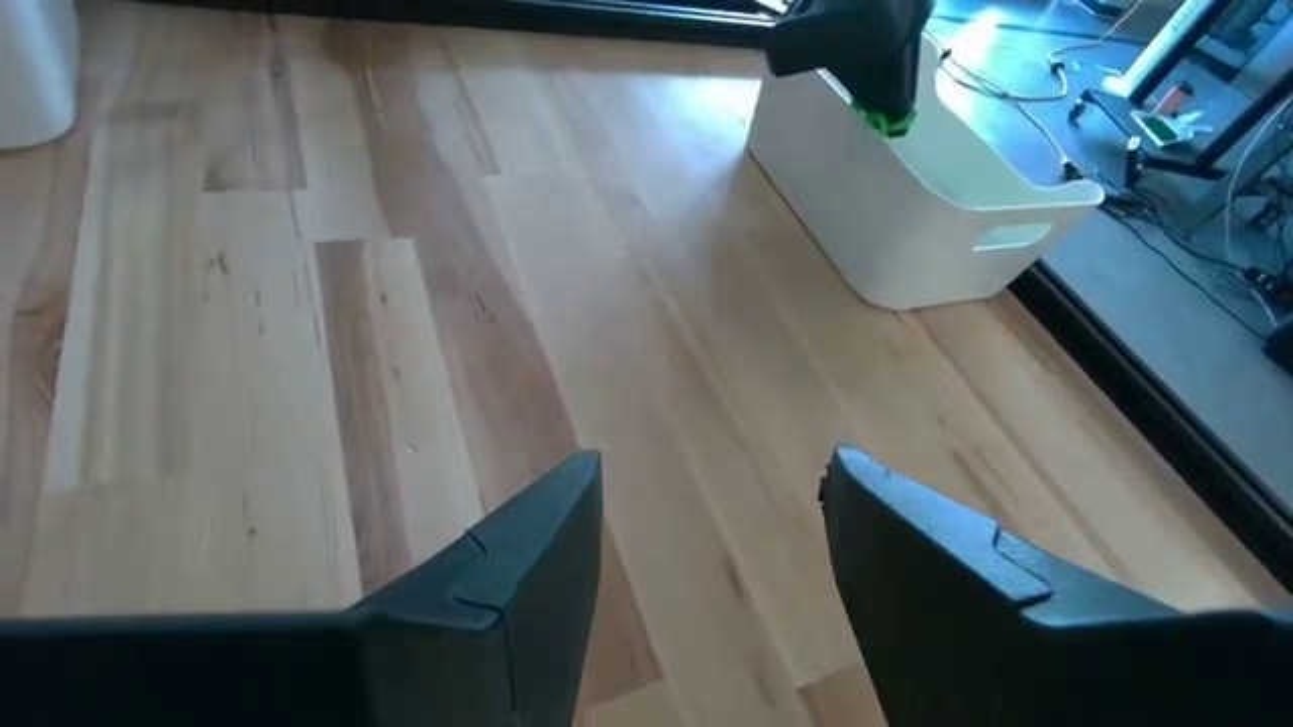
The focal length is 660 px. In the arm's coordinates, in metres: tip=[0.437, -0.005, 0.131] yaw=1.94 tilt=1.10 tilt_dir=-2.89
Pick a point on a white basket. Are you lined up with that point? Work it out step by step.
White basket: pixel (932, 223)
Spot straight below the gripper: (591, 702)
Gap right in the image ≈ 0.145 m
Gap up in the image ≈ 0.212 m
Image right, in the arm's axes = (cos(yaw), sin(yaw)) = (cos(1.94), sin(1.94)) = (-0.361, 0.933)
Image up, in the arm's axes = (-sin(yaw), cos(yaw)) = (-0.933, -0.361)
Move = gap right × image right + gap up × image up = 0.145 × (-0.361, 0.933) + 0.212 × (-0.933, -0.361) = (-0.250, 0.059) m
New position = tip + move = (0.437, -0.005) + (-0.250, 0.059) = (0.187, 0.054) m
Distance to move = √((-0.250)² + 0.059²) = 0.257 m
Lined up (within 0.02 m)? 0.257 ≥ 0.02, so no
